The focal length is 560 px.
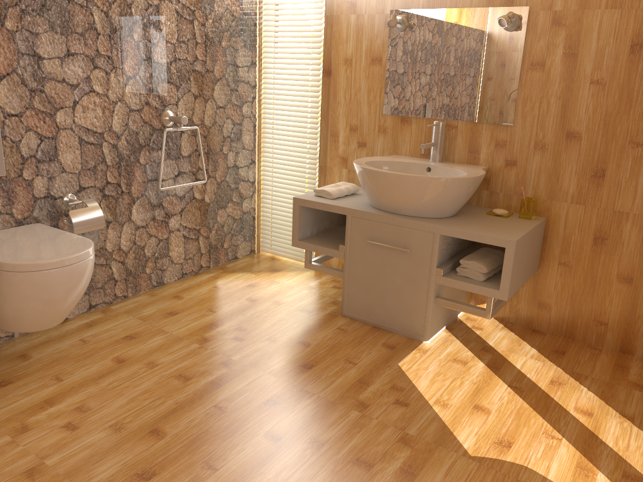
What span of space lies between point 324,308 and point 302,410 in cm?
93

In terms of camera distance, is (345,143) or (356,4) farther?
(345,143)

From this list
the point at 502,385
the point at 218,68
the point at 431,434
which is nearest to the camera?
the point at 431,434

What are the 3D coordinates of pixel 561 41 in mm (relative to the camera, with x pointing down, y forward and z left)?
(-879, 2449, -1053)

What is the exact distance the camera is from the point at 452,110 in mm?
2788

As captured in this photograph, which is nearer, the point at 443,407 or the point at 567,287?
the point at 443,407

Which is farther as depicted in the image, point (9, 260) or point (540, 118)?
point (540, 118)

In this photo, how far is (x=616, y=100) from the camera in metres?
2.38

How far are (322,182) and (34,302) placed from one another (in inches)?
70.0

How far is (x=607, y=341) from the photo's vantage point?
2.61m

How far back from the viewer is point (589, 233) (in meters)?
2.55

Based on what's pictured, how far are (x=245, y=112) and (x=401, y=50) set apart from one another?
1026mm

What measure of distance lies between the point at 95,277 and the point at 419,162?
170cm

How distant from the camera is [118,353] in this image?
7.83 feet

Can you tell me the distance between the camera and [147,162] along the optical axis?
2.85 metres

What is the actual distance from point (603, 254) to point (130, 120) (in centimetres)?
232

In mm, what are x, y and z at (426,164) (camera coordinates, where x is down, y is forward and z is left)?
(-383, 2794, -528)

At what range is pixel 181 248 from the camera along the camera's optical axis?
316 cm

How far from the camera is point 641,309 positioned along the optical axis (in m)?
2.50

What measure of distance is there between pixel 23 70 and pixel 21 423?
1372 millimetres

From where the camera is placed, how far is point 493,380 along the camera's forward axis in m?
2.30

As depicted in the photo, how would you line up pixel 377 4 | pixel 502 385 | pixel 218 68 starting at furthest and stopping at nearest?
pixel 218 68 > pixel 377 4 > pixel 502 385

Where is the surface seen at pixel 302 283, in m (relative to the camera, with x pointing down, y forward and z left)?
(0.25, 3.26, 0.11)
